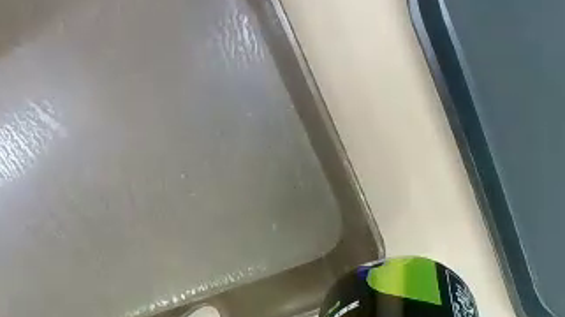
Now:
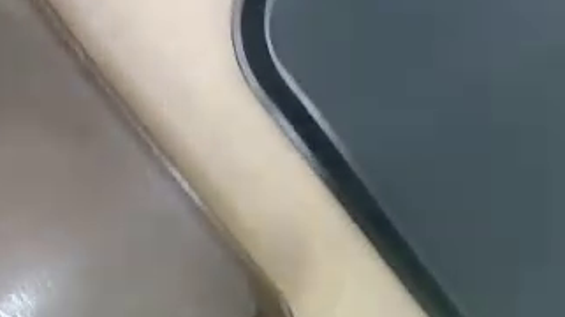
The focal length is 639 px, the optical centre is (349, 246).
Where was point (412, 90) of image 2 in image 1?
[562, 68]
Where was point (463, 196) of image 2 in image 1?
out of view
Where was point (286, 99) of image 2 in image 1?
[438, 39]
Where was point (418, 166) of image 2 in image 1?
[543, 142]
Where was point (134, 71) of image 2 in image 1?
out of view
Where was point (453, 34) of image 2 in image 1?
out of view
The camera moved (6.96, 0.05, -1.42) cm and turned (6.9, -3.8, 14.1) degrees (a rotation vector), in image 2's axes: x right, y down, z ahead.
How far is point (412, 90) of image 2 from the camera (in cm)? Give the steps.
Match in image 1: (562, 68)
Lens distortion: too large to triangulate
Estimated depth ≈ 29.9 cm
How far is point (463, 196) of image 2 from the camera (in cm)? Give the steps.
Match in image 1: out of view, so can't triangulate
Estimated depth ≈ 31.6 cm
